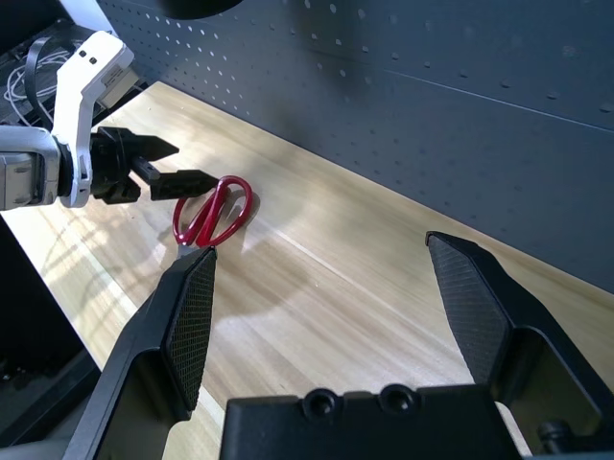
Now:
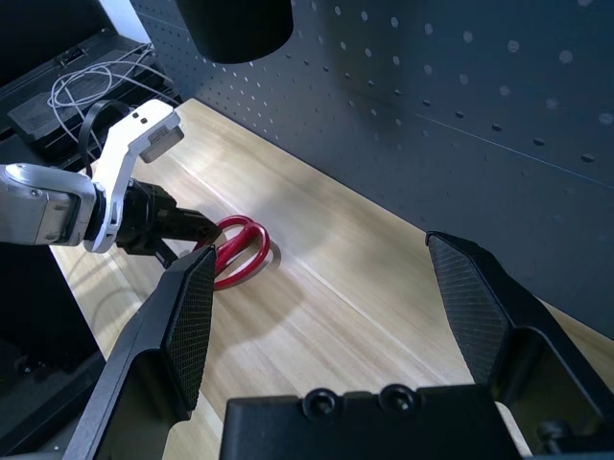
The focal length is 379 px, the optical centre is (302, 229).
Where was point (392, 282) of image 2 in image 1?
[372, 245]
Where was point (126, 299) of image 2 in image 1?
[101, 282]
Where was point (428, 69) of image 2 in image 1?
[393, 19]
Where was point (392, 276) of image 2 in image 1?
[372, 239]
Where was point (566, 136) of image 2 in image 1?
[531, 74]
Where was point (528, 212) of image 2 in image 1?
[499, 159]
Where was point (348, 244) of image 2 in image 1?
[326, 212]
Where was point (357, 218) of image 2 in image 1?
[333, 187]
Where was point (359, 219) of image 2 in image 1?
[335, 188]
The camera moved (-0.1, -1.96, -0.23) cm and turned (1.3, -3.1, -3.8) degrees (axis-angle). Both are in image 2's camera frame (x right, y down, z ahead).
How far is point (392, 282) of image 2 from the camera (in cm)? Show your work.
Same point in image 1: (372, 245)
Lens distortion: small
With the camera's turn undone = (372, 245) rotated by (-1.3, 3.1, 3.8) degrees = (392, 259)
Shift in y = 259 - 282 = -23 px
Pixels from centre = 259 - 229 = 30 px
Depth = (focal length * move down - pixels from centre * move ahead) / shift = (379 * (-1.96) - 30 * (-0.23)) / (-23) = (-742.84 - (-6.9)) / (-23) = -735.94 / (-23) = 32.0 cm
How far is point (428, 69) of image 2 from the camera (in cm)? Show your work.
Same point in image 1: (393, 19)
Lens distortion: small
With the camera's turn undone = (393, 19) rotated by (-1.3, 3.1, 3.8) degrees = (427, 34)
Shift in y = 34 - 69 = -35 px
Pixels from centre = 34 - 229 = -195 px
Depth = (focal length * move down - pixels from centre * move ahead) / shift = (379 * (-1.96) - (-195) * (-0.23)) / (-35) = (-742.84 - 44.85) / (-35) = -787.69 / (-35) = 22.5 cm
